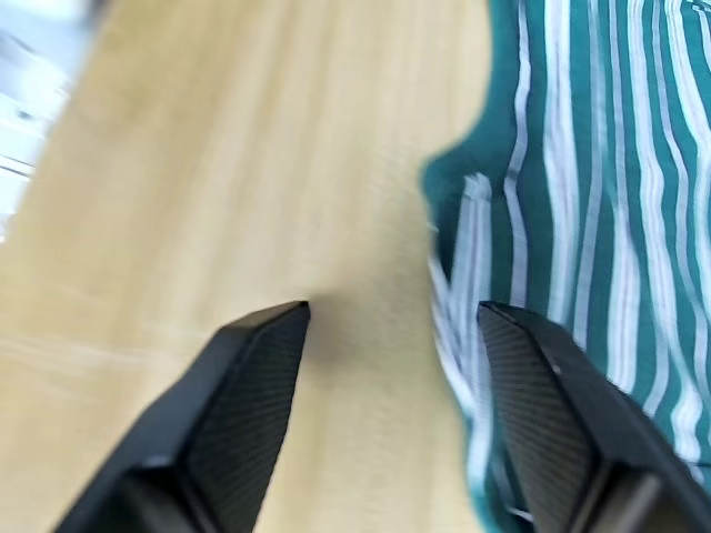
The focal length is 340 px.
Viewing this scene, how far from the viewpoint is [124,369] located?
9.8cm

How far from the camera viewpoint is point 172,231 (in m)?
0.11

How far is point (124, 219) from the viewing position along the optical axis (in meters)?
0.11

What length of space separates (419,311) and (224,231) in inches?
2.72

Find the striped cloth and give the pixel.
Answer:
(589, 222)

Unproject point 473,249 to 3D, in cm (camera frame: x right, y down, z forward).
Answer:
(3.8, -1.2, 11.6)

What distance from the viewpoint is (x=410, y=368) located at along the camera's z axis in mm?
106

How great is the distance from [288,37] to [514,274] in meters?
0.12

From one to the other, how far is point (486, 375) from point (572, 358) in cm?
4.4

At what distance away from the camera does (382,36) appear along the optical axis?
0.463ft

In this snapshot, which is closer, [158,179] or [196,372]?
[196,372]

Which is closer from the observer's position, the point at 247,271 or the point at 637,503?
the point at 637,503

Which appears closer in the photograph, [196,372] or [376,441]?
[196,372]

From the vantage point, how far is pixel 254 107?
124mm

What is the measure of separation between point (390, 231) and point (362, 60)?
0.07 m

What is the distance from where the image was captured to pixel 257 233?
0.369ft

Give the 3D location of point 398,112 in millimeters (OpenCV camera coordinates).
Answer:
(14, -67, 132)

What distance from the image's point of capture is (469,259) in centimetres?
11.5
